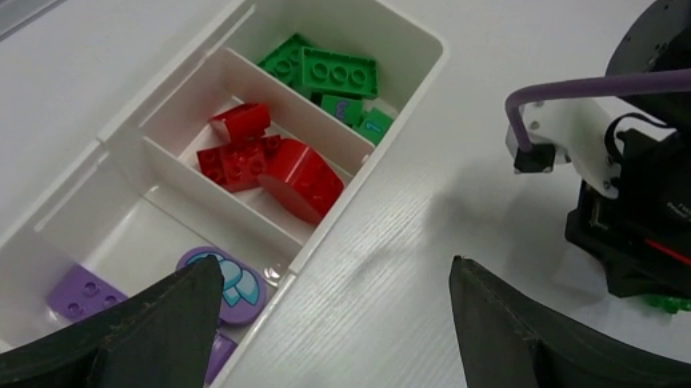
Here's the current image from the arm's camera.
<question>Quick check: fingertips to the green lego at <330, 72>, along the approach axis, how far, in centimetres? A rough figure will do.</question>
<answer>Estimated 26 centimetres.</answer>
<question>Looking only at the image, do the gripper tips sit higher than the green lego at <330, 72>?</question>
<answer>No.</answer>
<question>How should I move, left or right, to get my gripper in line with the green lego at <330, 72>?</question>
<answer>From what I can see, left.</answer>
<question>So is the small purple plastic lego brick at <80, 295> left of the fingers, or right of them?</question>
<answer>For the small purple plastic lego brick at <80, 295>, it's left.</answer>
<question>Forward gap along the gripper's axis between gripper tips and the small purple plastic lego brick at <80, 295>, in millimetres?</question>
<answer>Roughly 93 millimetres ahead of the tips.</answer>
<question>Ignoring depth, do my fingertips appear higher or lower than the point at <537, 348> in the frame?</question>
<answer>In the frame, the fingertips appear higher than the point at <537, 348>.</answer>
